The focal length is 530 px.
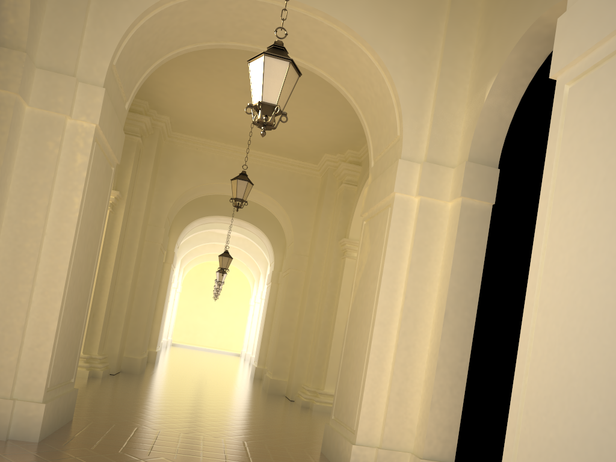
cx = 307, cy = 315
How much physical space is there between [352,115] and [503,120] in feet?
18.8

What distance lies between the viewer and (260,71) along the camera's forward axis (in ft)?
15.1

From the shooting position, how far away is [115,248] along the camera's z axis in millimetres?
12372

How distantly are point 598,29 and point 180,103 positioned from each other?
425 inches

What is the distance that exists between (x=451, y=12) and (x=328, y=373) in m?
8.26

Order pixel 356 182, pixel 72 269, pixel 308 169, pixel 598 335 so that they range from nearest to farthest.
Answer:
pixel 598 335, pixel 72 269, pixel 356 182, pixel 308 169

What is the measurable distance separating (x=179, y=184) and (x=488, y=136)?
32.7ft

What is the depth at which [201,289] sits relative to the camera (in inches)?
1600

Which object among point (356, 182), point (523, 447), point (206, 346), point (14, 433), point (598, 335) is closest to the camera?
point (598, 335)

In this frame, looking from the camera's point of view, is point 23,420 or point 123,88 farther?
point 123,88

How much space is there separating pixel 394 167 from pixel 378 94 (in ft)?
3.94

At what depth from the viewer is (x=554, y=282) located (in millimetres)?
3187

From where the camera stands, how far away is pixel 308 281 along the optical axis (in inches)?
560

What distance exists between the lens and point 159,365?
18018mm

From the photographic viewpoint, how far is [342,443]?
6781 mm

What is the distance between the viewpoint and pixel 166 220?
14.6 meters

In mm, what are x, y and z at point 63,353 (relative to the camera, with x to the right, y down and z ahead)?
(-2916, 458, 6282)

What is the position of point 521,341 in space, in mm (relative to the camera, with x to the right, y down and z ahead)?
(1385, 171, 3421)

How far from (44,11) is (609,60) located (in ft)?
18.5

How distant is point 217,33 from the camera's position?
7227 millimetres

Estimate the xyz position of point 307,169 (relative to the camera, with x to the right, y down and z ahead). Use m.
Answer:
(-0.01, -4.14, 14.98)

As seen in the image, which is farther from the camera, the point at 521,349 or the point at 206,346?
the point at 206,346

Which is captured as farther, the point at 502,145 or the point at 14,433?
the point at 502,145
